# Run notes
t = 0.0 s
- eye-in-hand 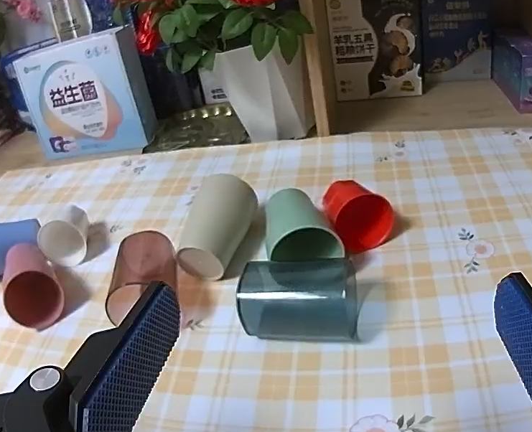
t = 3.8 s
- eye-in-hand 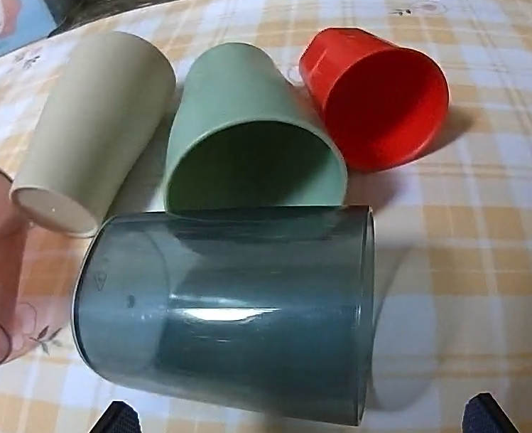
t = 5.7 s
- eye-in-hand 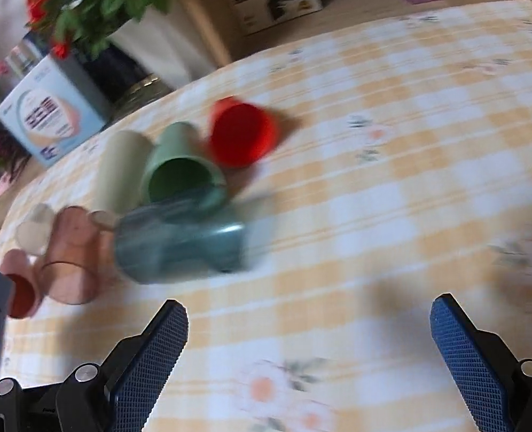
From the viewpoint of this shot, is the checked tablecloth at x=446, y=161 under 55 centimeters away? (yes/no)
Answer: yes
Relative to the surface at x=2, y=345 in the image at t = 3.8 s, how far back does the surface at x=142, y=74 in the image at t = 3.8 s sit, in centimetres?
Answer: 4.8 centimeters
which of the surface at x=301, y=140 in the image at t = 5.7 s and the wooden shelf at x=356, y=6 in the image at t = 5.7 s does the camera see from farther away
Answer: the wooden shelf at x=356, y=6 in the image at t = 5.7 s
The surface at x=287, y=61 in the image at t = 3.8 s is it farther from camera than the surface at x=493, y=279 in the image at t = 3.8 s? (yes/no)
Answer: yes
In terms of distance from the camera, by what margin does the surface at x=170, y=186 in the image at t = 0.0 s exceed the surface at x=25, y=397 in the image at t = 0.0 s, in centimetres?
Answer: 59.3 centimeters
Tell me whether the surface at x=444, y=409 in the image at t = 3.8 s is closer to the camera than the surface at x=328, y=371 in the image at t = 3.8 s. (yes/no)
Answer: no
